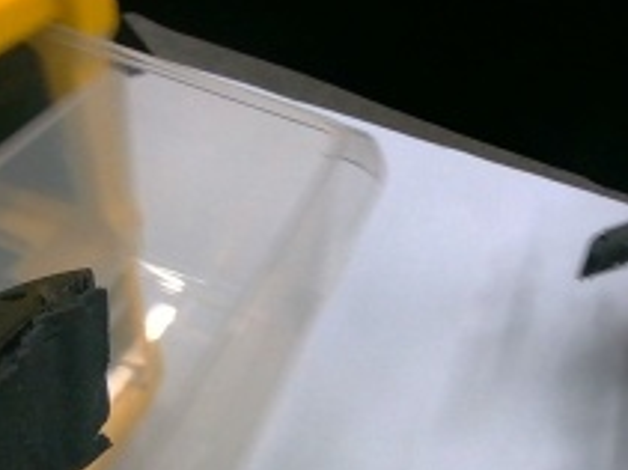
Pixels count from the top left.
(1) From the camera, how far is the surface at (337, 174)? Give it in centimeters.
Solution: ~16.1 centimeters
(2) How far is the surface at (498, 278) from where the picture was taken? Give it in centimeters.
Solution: ~41.0 centimeters
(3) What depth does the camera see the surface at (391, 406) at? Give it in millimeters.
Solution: ~336 millimeters
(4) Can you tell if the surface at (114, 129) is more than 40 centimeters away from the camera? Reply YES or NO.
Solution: NO
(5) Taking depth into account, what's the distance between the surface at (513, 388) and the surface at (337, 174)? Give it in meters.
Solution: ~0.240 meters
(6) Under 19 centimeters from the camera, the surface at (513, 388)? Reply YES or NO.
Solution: NO
